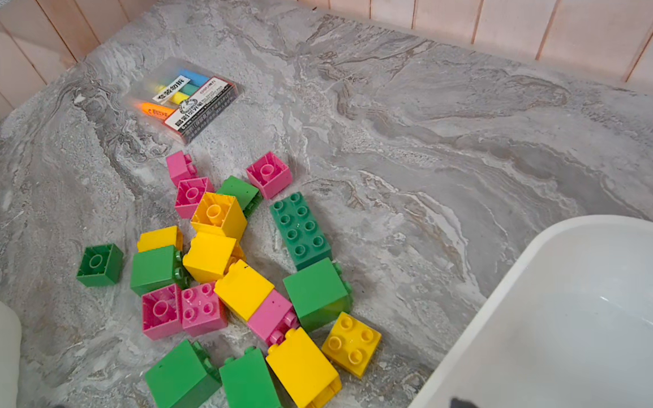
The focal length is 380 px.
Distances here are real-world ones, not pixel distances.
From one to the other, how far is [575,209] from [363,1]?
36.7 centimetres

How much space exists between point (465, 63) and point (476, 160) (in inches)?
5.11

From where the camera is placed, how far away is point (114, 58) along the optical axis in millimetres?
567

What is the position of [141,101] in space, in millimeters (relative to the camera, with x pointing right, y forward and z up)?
(-248, 473, 129)

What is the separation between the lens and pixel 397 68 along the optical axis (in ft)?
1.479

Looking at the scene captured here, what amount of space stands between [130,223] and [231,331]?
0.170 m

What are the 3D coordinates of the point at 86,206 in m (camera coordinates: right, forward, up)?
(-0.275, 0.393, -0.003)

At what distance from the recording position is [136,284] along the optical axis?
29.4 centimetres

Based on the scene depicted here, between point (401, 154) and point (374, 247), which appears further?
point (401, 154)

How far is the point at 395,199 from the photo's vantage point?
35.2 cm

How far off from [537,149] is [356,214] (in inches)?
6.39

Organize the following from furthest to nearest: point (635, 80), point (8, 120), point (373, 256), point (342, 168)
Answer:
point (8, 120) > point (635, 80) > point (342, 168) > point (373, 256)

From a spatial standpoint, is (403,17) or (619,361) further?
(403,17)

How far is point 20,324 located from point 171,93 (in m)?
0.297

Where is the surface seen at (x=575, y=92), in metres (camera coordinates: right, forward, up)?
(0.221, 0.398, 0.095)

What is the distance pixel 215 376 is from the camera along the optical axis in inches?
10.48

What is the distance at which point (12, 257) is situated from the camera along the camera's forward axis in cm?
36.3

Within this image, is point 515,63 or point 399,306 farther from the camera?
point 515,63

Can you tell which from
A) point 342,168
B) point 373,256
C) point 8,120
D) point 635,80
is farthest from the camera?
point 8,120

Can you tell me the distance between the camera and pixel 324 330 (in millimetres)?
291

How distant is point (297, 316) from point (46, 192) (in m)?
0.366

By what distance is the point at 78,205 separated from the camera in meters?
0.395

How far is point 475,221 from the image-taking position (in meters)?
0.333
